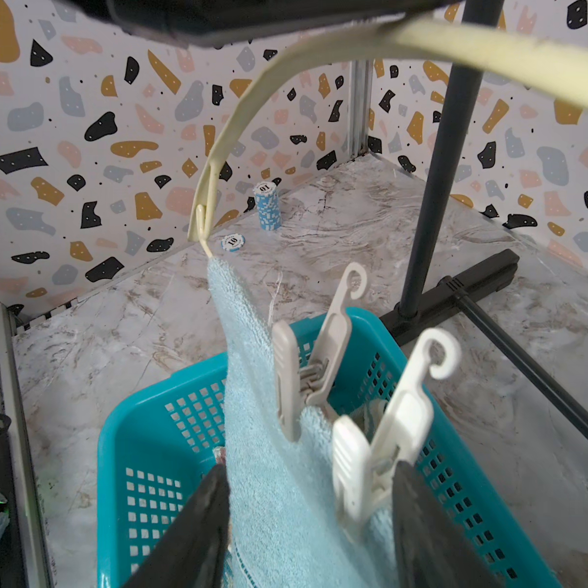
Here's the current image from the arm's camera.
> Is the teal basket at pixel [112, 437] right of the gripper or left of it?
I'm going with left.
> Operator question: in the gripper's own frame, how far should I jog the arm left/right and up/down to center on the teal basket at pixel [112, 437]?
Move 0.162 m to the left and 0.129 m down.
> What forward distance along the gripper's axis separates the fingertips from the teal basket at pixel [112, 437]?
About 0.125 m along the axis.
